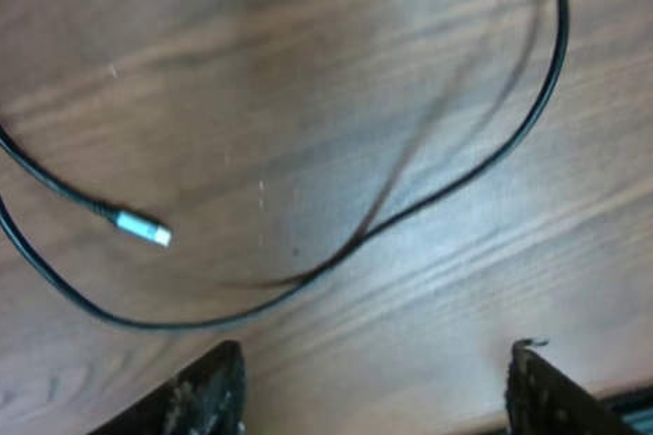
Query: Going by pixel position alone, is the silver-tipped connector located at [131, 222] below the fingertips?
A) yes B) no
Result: B) no
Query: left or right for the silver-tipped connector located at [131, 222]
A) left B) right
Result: A) left
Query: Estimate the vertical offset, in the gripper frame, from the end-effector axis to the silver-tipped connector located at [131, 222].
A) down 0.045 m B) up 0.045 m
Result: A) down 0.045 m
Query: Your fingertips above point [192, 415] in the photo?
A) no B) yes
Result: B) yes
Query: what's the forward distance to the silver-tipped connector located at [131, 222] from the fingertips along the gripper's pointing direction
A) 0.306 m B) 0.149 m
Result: B) 0.149 m
